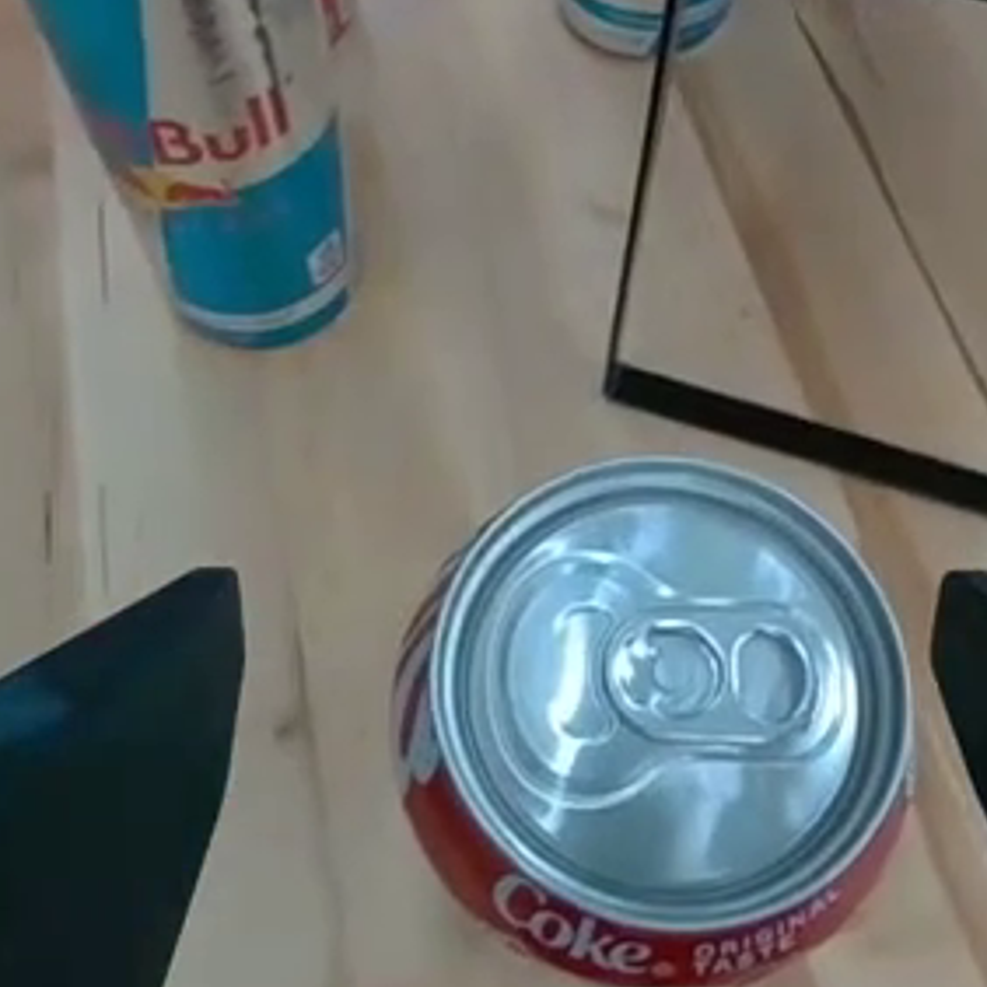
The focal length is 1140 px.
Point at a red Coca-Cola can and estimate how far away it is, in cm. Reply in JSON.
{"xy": [652, 705], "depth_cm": 12.5}
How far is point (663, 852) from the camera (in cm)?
11.9
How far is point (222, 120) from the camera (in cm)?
21.4
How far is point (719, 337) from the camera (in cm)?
29.0
